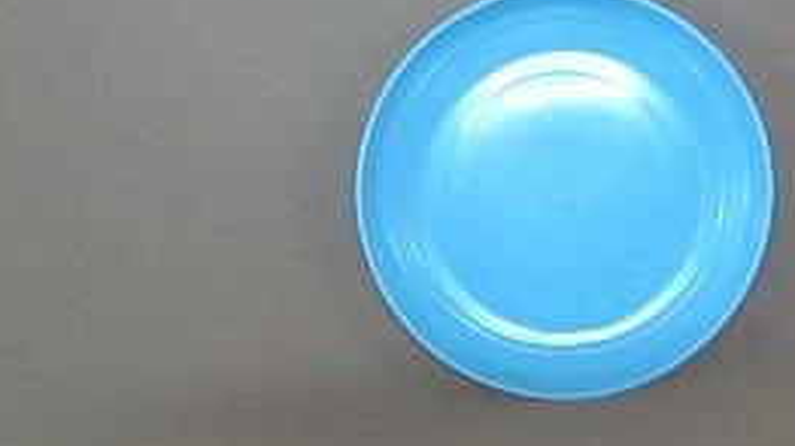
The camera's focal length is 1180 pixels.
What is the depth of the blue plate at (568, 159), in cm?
56.0
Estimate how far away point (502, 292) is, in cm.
57.9
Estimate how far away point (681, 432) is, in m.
0.597
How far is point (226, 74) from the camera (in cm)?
57.4
